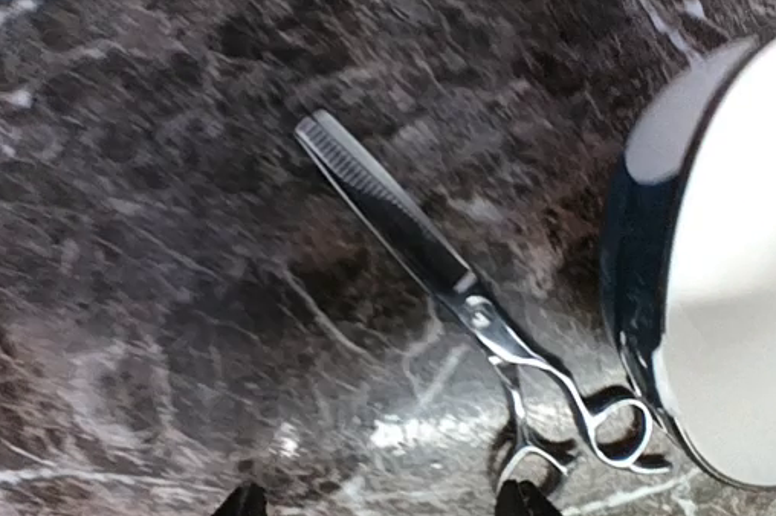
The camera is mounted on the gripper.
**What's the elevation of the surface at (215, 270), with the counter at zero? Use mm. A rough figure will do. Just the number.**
0

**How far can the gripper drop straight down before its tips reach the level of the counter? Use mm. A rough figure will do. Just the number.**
66

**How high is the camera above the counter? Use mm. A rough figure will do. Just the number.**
152

